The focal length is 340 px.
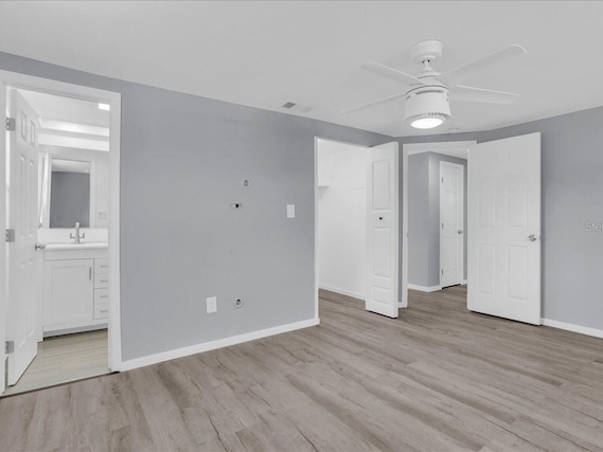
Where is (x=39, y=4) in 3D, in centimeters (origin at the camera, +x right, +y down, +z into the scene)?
(-136, -115, 179)

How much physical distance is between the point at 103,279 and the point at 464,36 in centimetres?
388

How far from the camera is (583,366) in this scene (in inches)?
108

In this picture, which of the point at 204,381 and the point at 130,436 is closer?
the point at 130,436

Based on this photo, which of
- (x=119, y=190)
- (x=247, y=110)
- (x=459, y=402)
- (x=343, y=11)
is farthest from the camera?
(x=247, y=110)

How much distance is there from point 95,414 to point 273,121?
2802 mm

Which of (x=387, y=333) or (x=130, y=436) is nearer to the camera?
(x=130, y=436)

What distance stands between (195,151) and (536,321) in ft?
13.0

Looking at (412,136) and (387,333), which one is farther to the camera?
(412,136)

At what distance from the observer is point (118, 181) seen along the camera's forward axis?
2.67m

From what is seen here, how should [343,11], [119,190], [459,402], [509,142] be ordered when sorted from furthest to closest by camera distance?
[509,142]
[119,190]
[459,402]
[343,11]

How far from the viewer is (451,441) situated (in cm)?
179

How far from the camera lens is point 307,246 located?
12.4 feet

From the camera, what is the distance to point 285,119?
141 inches

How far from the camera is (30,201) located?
8.77 feet

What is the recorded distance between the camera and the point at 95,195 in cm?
413

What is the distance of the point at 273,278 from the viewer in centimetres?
352

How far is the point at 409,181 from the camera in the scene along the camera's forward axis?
603 cm

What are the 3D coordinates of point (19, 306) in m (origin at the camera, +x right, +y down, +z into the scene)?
(-2.04, 0.58, 2.48)

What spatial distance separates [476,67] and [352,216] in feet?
11.6

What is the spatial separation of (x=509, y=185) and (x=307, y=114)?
8.13 feet

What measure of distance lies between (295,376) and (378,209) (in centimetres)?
241

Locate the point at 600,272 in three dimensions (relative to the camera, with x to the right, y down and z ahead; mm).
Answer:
(2993, 467, 3462)
